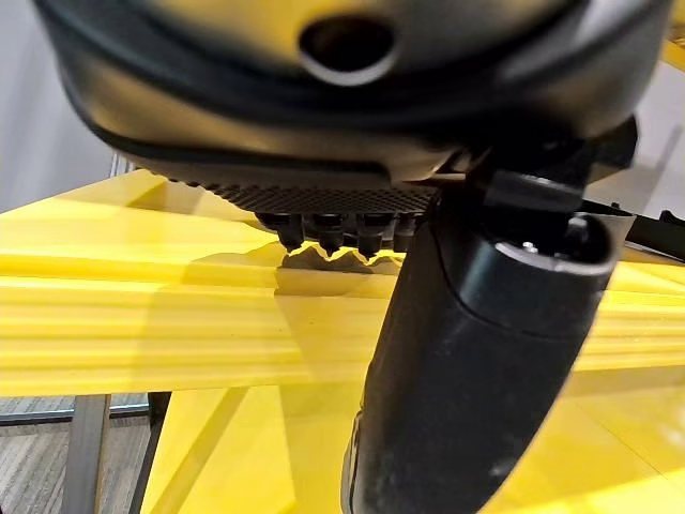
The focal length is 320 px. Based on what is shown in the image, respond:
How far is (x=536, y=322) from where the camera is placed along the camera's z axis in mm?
60

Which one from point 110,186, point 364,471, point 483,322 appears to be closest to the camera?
point 483,322

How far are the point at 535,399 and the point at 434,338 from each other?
24 millimetres

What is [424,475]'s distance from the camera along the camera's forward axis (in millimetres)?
77

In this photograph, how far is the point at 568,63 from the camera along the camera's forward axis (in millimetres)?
47

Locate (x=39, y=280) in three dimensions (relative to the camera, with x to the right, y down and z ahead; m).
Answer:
(-0.103, 0.003, 0.105)

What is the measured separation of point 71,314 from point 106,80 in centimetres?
9.4

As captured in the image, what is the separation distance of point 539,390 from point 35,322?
147mm

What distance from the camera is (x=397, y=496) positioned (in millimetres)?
81

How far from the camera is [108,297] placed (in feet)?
0.349

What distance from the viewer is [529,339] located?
0.203 feet

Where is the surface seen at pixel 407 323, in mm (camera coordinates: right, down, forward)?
(11, 12, 72)

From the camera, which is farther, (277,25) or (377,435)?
(377,435)

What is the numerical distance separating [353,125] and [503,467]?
0.077 m

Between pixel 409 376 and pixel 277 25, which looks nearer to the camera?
pixel 277 25

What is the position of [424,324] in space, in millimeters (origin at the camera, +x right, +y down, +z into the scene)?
(14, 11, 68)

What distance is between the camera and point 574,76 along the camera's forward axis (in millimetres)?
48

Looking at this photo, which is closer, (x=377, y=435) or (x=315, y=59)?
(x=315, y=59)

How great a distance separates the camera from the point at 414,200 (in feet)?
0.252

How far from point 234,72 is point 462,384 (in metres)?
0.069

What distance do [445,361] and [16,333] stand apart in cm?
13.4

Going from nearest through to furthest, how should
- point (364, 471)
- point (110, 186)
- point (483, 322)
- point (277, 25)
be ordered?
point (277, 25) < point (483, 322) < point (364, 471) < point (110, 186)

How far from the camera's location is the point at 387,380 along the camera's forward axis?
7.8cm
